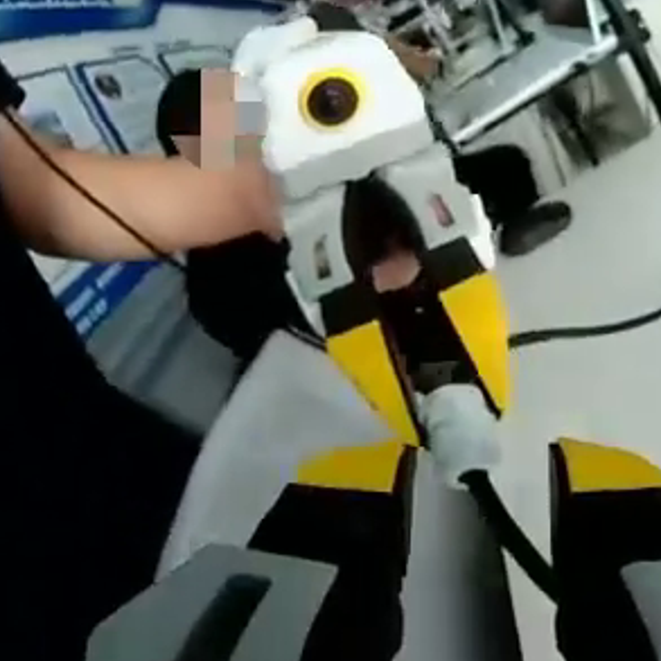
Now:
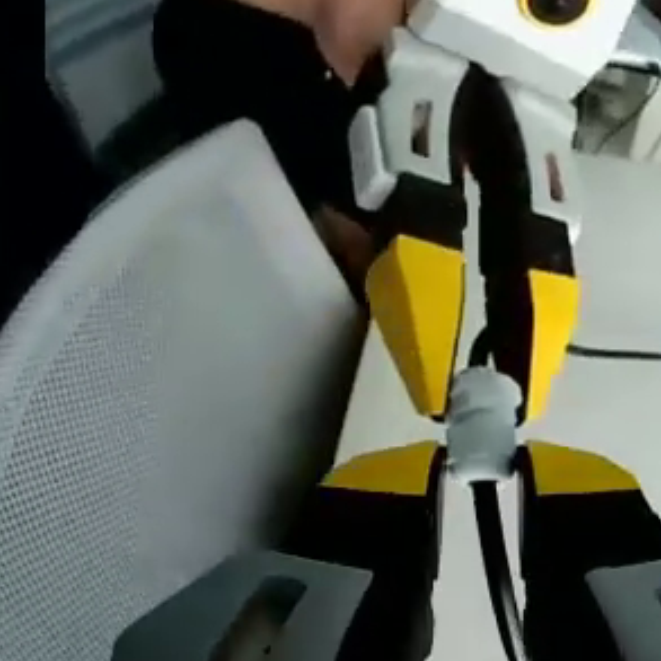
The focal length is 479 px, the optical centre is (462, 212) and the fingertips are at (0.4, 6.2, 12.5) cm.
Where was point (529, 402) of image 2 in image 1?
[493, 396]
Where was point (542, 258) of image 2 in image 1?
[451, 277]
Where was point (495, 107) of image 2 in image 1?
[380, 195]
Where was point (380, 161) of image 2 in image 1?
[304, 302]
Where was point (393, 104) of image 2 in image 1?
[299, 258]
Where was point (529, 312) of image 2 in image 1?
[452, 324]
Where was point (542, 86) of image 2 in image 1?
[395, 155]
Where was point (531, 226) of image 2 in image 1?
[433, 261]
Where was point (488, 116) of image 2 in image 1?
[378, 206]
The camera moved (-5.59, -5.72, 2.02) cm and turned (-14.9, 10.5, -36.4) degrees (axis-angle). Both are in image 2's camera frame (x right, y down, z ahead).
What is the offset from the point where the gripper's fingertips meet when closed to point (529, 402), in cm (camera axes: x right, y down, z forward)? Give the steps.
Match in image 1: (493, 396)
Lens distortion: small
Corrected for the turn = (493, 396) rotated by (14.9, -10.5, 36.4) degrees = (337, 230)
Parallax in x = 337 - 529 = -192 px
Pixels from centre = 337 - 462 = -125 px
Depth = (focal length * move right - pixels from centre * move ahead) / parallax = (479 * (-5.59) - (-125) * 2.02) / (-192) = (-2677.61 - (-252.5)) / (-192) = -2425.11 / (-192) = 12.6 cm
Right of the camera ≈ 1.9 cm
Down from the camera ≈ 5.4 cm
From the fingertips = (right, down, depth) - fingertips = (1.9, 5.4, 12.6) - (0.4, 6.2, 12.5) = (1.5, -0.8, 0.1) cm
Between the fingers? yes
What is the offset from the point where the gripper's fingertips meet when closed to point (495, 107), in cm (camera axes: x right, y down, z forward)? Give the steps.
Match in image 1: (380, 195)
Lens distortion: small
Corrected for the turn = (380, 195) rotated by (14.9, -10.5, 36.4) degrees = (354, -10)
Parallax in x = 354 - 495 = -141 px
Pixels from centre = 354 - 462 = -108 px
Depth = (focal length * move right - pixels from centre * move ahead) / parallax = (479 * (-5.59) - (-108) * 2.02) / (-141) = (-2677.61 - (-218.16)) / (-141) = -2459.45 / (-141) = 17.4 cm
Right of the camera = (x - centre x) * depth / focal length = (495 - 462) * 17.4 / 479 = 1.2 cm
Down from the camera = (y - centre y) * depth / focal length = (107 - 212) * 17.4 / 479 = -3.8 cm
From the fingertips = (right, down, depth) - fingertips = (1.2, -3.8, 17.4) - (0.4, 6.2, 12.5) = (0.8, -10.0, 4.9) cm
Between the fingers? no
